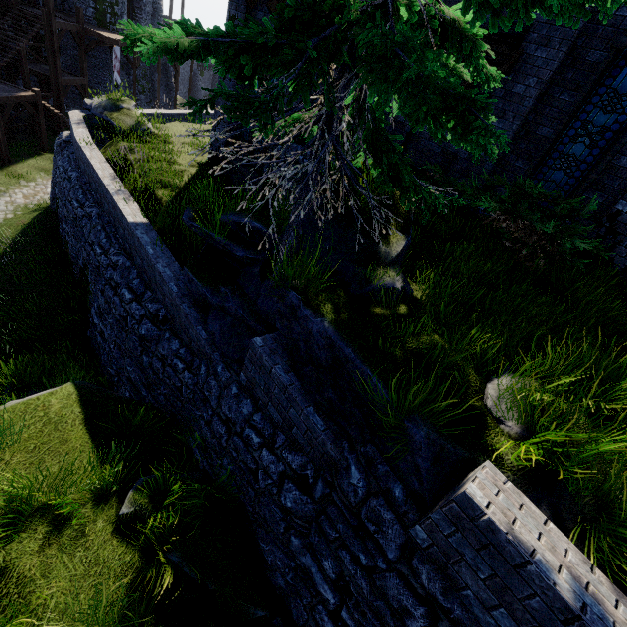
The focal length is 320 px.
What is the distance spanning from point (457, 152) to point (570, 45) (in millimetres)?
2930

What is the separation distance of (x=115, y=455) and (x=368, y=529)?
449 centimetres

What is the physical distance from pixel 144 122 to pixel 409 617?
1734 centimetres

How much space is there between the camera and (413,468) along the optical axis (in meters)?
3.22

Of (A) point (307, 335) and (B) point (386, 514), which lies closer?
(B) point (386, 514)

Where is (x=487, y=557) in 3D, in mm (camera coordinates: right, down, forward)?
(1400, 1961, 2540)

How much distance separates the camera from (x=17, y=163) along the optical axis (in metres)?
17.2

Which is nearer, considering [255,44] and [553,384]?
[255,44]

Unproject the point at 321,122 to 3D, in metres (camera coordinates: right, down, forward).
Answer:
(0.10, -2.33, 3.89)

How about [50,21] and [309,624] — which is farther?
[50,21]

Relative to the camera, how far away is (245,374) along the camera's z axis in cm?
505

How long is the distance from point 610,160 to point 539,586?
8560 millimetres

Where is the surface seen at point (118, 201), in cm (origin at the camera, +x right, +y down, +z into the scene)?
(-546, -312, 892)

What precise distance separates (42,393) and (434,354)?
7.08 m

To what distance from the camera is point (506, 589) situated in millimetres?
2473

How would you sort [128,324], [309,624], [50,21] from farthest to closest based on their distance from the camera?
[50,21] → [128,324] → [309,624]

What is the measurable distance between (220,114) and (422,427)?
13271 mm

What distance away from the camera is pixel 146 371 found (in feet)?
24.9

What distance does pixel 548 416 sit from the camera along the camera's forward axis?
3.16 metres

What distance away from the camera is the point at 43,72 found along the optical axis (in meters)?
21.0

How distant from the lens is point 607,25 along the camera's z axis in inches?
261

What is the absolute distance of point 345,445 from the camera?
12.2ft

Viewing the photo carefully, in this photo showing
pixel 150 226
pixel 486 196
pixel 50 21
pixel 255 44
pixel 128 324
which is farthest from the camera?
pixel 50 21
